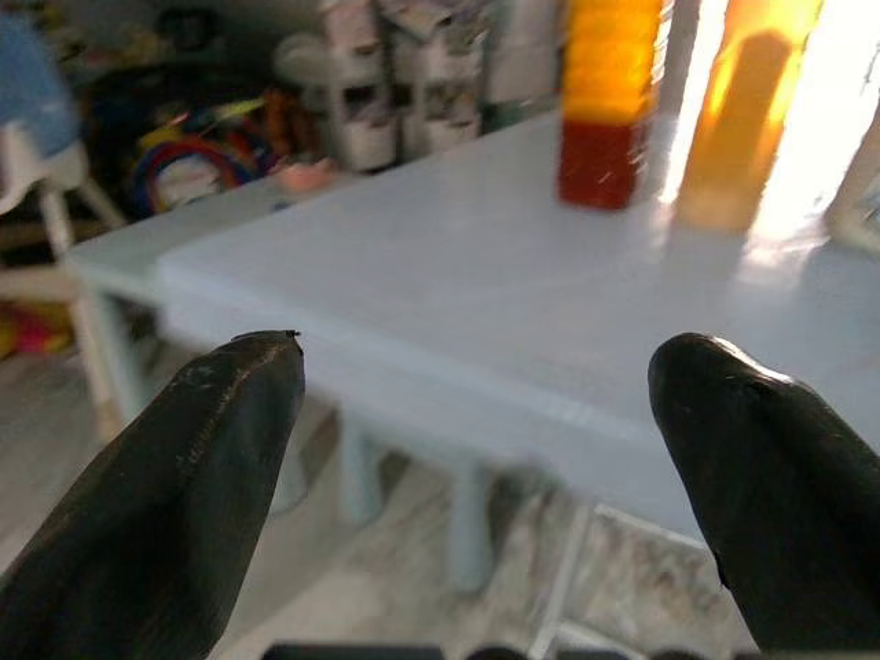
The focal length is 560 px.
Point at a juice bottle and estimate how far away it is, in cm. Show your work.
Location: (607, 96)
Edge pixels: (561, 98), (646, 106)
Apparent size = √((646 - 561)² + (106 - 98)²) = 85 px
Physical size ≈ 5.7 cm
Distance from the camera = focal length × physical size / apparent size = 560 × 5.7 / 85 = 37.6 cm
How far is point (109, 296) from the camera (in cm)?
104.2
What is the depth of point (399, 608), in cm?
90.6
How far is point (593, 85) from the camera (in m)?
0.371
